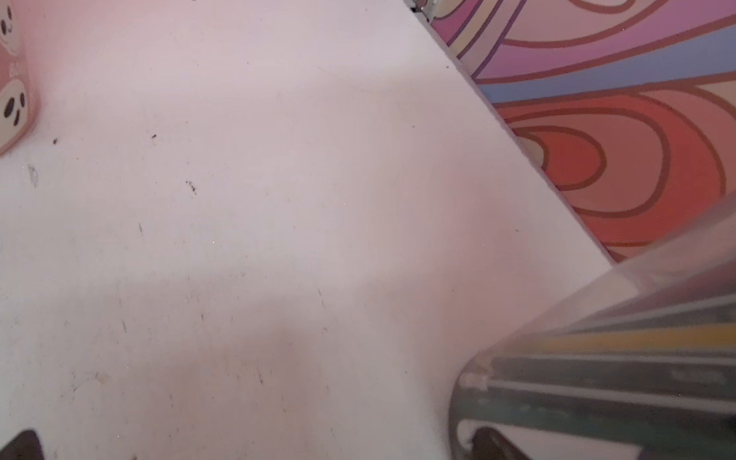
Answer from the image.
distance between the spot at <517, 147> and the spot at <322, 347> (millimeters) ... 182
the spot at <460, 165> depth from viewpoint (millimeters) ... 274
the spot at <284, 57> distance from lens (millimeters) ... 274
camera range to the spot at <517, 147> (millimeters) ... 300
